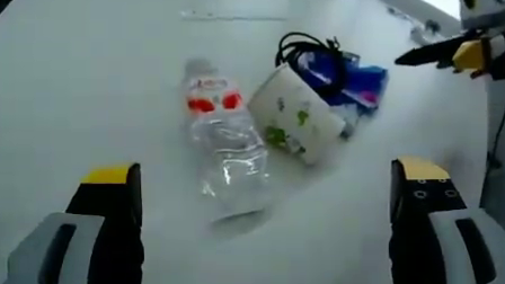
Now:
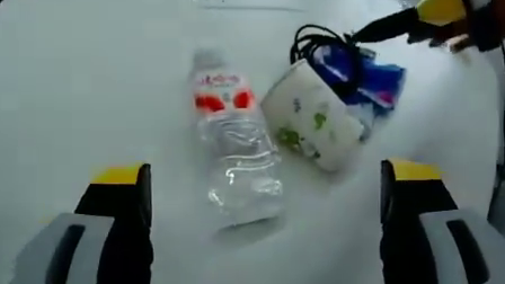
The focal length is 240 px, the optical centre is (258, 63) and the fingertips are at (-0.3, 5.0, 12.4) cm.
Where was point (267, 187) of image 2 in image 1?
[257, 180]
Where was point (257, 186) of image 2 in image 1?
[248, 180]
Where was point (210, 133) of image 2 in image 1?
[202, 133]
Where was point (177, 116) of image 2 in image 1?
[170, 118]
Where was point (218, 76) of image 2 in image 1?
[208, 80]
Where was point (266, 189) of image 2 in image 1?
[256, 182]
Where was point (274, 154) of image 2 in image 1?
[261, 148]
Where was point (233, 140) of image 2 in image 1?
[224, 136]
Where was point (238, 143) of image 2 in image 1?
[228, 138]
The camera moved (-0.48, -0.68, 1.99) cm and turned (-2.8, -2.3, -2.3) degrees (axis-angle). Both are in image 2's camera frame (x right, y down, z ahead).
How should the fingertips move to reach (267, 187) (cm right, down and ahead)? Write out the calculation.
Match in image 1: (257, 180)
Lens distortion: too large to triangulate
Depth by eye ≈ 13.4 cm
Right of the camera ≈ 0.6 cm
Down from the camera ≈ 7.7 cm
Offset = (right, down, depth) - fingertips = (0.6, 7.7, 13.4) - (-0.3, 5.0, 12.4) = (0.9, 2.7, 1.0) cm
Between the fingers? no
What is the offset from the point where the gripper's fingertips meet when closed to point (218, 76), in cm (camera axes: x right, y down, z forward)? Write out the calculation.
Match in image 1: (208, 80)
Lens distortion: too large to triangulate
Depth by eye ≈ 18.8 cm
Right of the camera = (x - centre x) × depth / focal length = (218 - 258) × 18.8 / 240 = -3.1 cm
Down from the camera = (y - centre y) × depth / focal length = (76 - 63) × 18.8 / 240 = 1.0 cm
Offset = (right, down, depth) - fingertips = (-3.1, 1.0, 18.8) - (-0.3, 5.0, 12.4) = (-2.8, -4.0, 6.4) cm
Between the fingers? no
